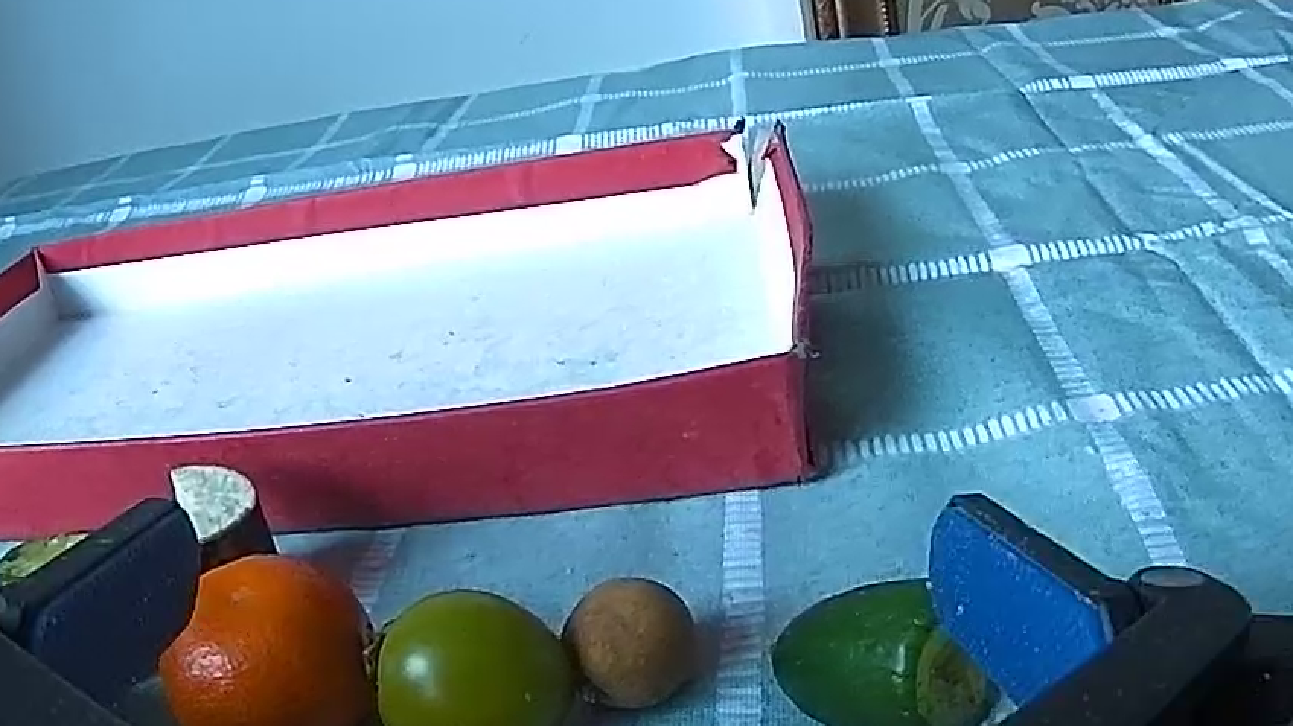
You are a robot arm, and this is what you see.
<question>Suppose a gust pushed the longan leftward in the camera's view. Would that bring it nearer to the green fruit @ x=852, y=661 side to side?</question>
<answer>no</answer>
<question>Taking error as where the robot ended minus where it should be, in image x increasing rightward: if it should be at the longan but ended at the green fruit @ x=852, y=661, is the error positive or negative?</question>
<answer>positive</answer>
<question>If the photo were mistakenly rotated 180 degrees and then flipped left-to-right, which side of centre would the empty red tray @ x=302, y=480 be on, right or left?</question>
<answer>left</answer>
